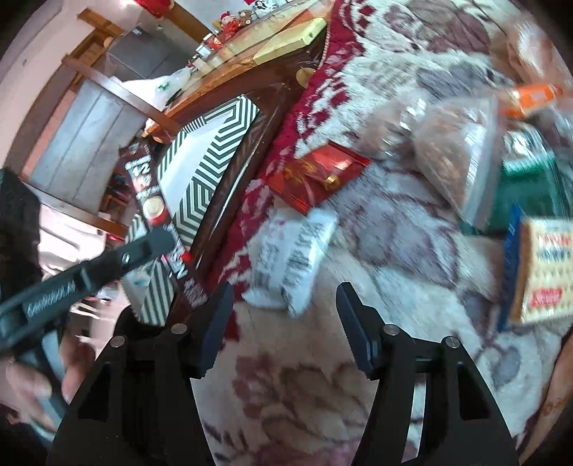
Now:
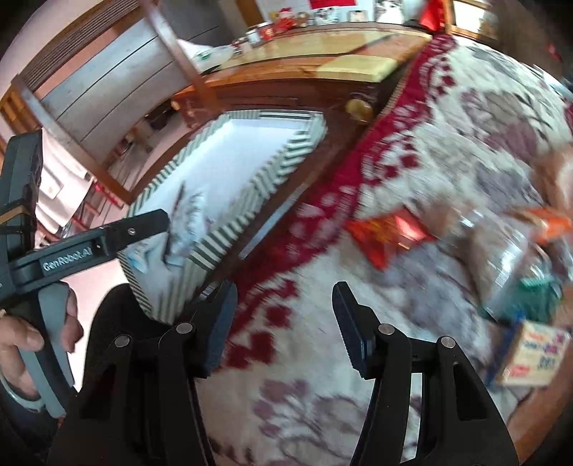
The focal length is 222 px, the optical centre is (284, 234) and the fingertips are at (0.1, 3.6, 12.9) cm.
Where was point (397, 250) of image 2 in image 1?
[323, 187]
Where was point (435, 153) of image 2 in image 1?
[366, 80]
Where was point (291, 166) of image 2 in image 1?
[229, 152]
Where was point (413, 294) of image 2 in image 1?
[355, 229]
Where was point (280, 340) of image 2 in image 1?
[243, 315]
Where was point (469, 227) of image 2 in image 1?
[405, 129]
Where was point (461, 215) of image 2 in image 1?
[393, 122]
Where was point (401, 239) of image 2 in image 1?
[324, 174]
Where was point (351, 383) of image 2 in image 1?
[310, 348]
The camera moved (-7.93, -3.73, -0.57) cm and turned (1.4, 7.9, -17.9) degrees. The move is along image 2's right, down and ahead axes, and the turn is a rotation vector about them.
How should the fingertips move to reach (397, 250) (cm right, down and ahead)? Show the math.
Same point in image 1: (323, 187)
Lens distortion: too large to triangulate
Depth ≈ 16.3 cm
Right of the camera ≈ 9.2 cm
Down from the camera ≈ 1.3 cm
Offset = (right, down, depth) − fingertips = (9.2, 1.3, 16.3) − (0.1, 3.6, 12.9) = (9.1, -2.3, 3.4) cm
Would closing now pinch that exact spot? no
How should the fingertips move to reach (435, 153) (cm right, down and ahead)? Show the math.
Same point in image 1: (366, 80)
Lens distortion: too large to triangulate
Depth ≈ 22.8 cm
Right of the camera ≈ 20.1 cm
Down from the camera ≈ -10.7 cm
Offset = (right, down, depth) − fingertips = (20.1, -10.7, 22.8) − (0.1, 3.6, 12.9) = (20.0, -14.3, 9.9) cm
Would closing now pinch that exact spot? no
